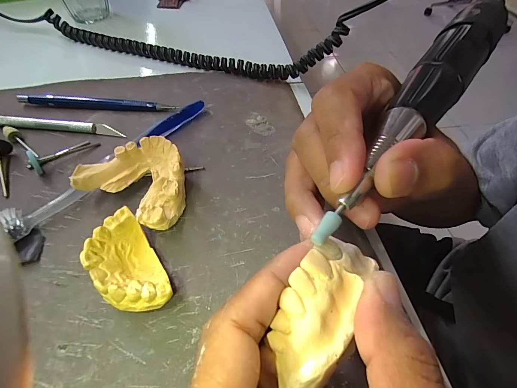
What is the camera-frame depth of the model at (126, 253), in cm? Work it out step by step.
Edges: (106, 218), (158, 308)
Actual span across the line of sight: about 5.5 cm
Apparent span = sqrt((158 - 106)^2 + (308 - 218)^2) = 104 px
Focal length: about 290 px
Distance = focal length * actual span / apparent span = 290 * 5.5 / 104 = 15.3 cm
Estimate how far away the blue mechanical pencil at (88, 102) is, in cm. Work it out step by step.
Edges: (17, 99), (179, 108)
Actual span across the line of sight: about 14.2 cm
Apparent span = sqrt((179 - 17)^2 + (108 - 99)^2) = 162 px
Distance = focal length * actual span / apparent span = 290 * 14.2 / 162 = 25.4 cm
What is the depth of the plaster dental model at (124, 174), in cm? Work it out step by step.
Edges: (70, 182), (185, 182)
Actual span across the line of sight: about 7.5 cm
Apparent span = 185 - 70 = 115 px
Distance = focal length * actual span / apparent span = 290 * 7.5 / 115 = 18.9 cm
